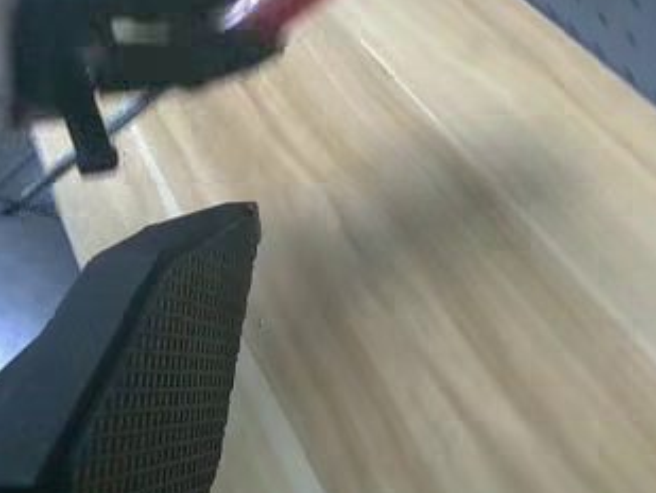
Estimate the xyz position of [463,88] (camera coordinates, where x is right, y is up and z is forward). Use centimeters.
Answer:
(7.9, 9.2, 47.6)

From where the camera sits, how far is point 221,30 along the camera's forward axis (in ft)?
1.065

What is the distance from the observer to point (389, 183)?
17.46 inches

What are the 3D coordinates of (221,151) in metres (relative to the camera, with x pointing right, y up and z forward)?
(-0.059, 0.054, 0.487)

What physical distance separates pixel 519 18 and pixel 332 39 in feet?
0.395

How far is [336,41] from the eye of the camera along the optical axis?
531 millimetres

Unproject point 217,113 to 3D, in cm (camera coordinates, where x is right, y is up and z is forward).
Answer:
(-6.5, 8.0, 50.9)

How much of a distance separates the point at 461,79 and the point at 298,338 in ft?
0.612

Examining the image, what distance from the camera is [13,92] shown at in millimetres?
303

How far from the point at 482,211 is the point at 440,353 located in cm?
8.2

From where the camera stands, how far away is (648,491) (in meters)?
0.317

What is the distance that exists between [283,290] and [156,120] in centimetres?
16.1

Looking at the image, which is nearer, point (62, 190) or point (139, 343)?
point (139, 343)

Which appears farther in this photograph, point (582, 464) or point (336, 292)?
point (336, 292)

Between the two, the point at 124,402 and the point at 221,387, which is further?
the point at 221,387

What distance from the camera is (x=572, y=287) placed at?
380mm

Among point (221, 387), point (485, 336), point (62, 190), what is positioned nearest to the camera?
point (221, 387)

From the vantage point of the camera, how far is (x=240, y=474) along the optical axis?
36.4 centimetres

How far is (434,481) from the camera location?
342 millimetres

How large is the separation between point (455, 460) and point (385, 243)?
0.118 m

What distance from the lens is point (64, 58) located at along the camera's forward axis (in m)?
0.303

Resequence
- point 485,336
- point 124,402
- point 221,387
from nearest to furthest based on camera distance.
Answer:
point 124,402, point 221,387, point 485,336

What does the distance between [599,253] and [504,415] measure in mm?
93
